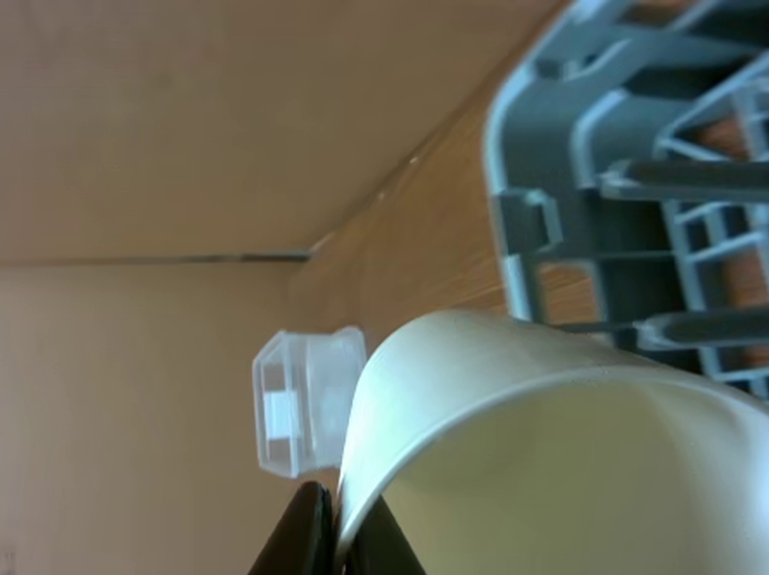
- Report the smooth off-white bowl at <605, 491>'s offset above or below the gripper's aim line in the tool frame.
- Down by 2.2 cm
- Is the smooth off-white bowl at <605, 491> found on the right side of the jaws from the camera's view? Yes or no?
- Yes
